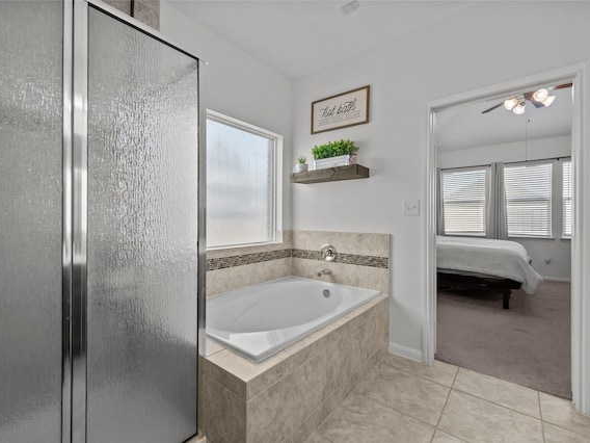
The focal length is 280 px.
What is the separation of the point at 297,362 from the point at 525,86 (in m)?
2.17

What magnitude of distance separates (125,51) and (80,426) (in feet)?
3.77

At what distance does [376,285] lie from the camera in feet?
7.80

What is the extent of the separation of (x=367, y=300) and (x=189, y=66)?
1.83m

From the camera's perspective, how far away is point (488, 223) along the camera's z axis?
539 centimetres

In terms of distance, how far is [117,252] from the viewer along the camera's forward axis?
881 millimetres

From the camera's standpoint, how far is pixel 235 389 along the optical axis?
1.14 m

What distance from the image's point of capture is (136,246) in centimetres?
93

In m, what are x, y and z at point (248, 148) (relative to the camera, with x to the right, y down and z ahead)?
(-0.43, -0.68, 2.60)

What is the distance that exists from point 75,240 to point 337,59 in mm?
2618

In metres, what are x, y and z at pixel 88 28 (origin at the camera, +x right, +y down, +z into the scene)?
(-0.60, -0.56, 0.80)

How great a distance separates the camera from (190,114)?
3.59ft

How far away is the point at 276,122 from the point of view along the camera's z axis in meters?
2.79

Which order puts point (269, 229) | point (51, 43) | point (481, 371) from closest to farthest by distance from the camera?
point (51, 43) < point (481, 371) < point (269, 229)

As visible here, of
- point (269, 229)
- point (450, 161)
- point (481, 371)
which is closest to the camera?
point (481, 371)

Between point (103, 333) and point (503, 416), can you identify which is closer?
point (103, 333)

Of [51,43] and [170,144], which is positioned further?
[170,144]

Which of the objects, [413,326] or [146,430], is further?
[413,326]

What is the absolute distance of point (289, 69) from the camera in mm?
2767

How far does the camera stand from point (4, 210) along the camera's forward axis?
0.67 metres

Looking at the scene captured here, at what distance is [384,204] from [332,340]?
125 cm

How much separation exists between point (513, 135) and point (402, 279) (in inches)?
179

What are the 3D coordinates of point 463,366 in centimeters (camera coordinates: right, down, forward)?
(127, 109, 211)
